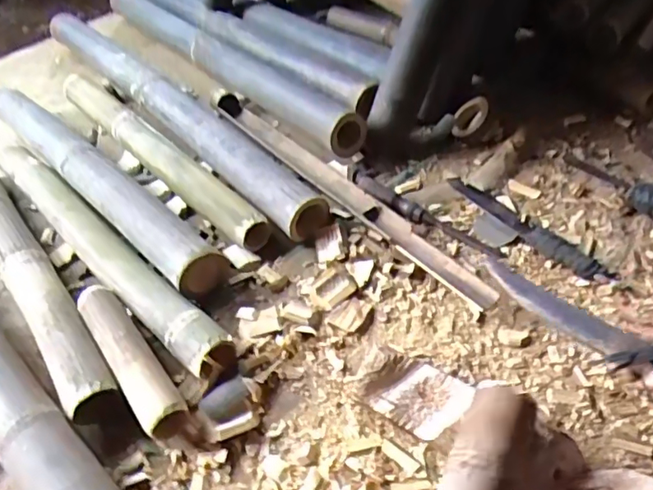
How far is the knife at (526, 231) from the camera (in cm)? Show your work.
Opposite edges: (446, 179), (615, 279)
True size across the view ≈ 27.2 cm
Size in pixels = sqrt((615 - 446)^2 + (279 - 179)^2) = 196 px
Focal length ≈ 550 px
Distance = focal length * true size / size in pixels = 550 * 27.2 / 196 = 76.3 cm
